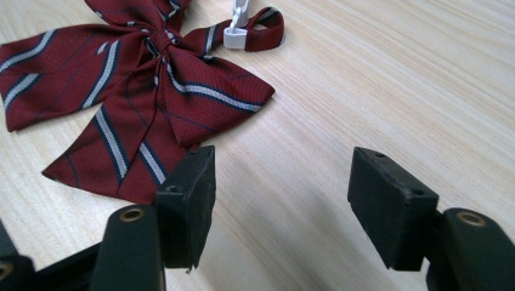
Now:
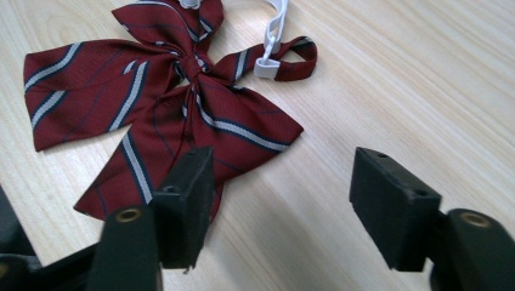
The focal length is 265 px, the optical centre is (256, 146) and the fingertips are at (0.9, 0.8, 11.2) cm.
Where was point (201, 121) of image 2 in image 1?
[172, 89]
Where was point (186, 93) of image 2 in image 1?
[157, 64]
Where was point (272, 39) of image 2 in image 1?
[238, 10]
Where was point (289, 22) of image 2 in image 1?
[255, 1]
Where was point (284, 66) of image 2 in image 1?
[252, 33]
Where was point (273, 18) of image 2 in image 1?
out of view
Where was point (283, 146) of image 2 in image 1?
[255, 106]
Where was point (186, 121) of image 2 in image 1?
[158, 90]
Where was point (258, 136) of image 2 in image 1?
[229, 97]
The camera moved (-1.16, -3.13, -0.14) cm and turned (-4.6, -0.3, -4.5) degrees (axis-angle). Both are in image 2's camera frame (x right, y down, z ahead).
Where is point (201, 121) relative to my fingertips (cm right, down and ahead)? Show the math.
Match in image 1: (172, 89)
Lens distortion: small
Without the rotation = (172, 89) rotated by (4.6, 0.3, 4.5) degrees = (177, 60)
Disparity in y = 60 − 121 = -61 px
Pixels from centre = 60 − 146 = -86 px
Depth = (focal length × move down − pixels from centre × move ahead) ÷ disparity = (265 × (-3.13) − (-86) × (-0.14)) ÷ (-61) = (-829.45 − 12.04) ÷ (-61) = -841.49 ÷ (-61) = 13.8 cm
Right of the camera = (x − centre x) × depth ÷ focal length = (201 − 256) × 13.8 ÷ 265 = -2.9 cm
Down from the camera = (y − centre y) × depth ÷ focal length = (121 − 146) × 13.8 ÷ 265 = -1.3 cm
From the fingertips = (right, down, depth) − fingertips = (-2.9, -1.3, 13.8) − (0.9, 0.8, 11.2) = (-3.8, -2.1, 2.6) cm
If I closed now, would that point be between the fingertips? no
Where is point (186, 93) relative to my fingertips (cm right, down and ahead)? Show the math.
Match in image 1: (157, 64)
Lens distortion: small
Without the rotation = (157, 64) rotated by (4.6, 0.3, 4.5) degrees = (163, 32)
Disparity in y = 32 − 93 = -61 px
Pixels from centre = 32 − 146 = -114 px
Depth = (focal length × move down − pixels from centre × move ahead) ÷ disparity = (265 × (-3.13) − (-114) × (-0.14)) ÷ (-61) = (-829.45 − 15.96) ÷ (-61) = -845.41 ÷ (-61) = 13.9 cm
Right of the camera = (x − centre x) × depth ÷ focal length = (186 − 256) × 13.9 ÷ 265 = -3.7 cm
Down from the camera = (y − centre y) × depth ÷ focal length = (93 − 146) × 13.9 ÷ 265 = -2.8 cm
From the fingertips = (right, down, depth) − fingertips = (-3.7, -2.8, 13.9) − (0.9, 0.8, 11.2) = (-4.6, -3.6, 2.7) cm
If I closed now, would that point be between the fingertips? no
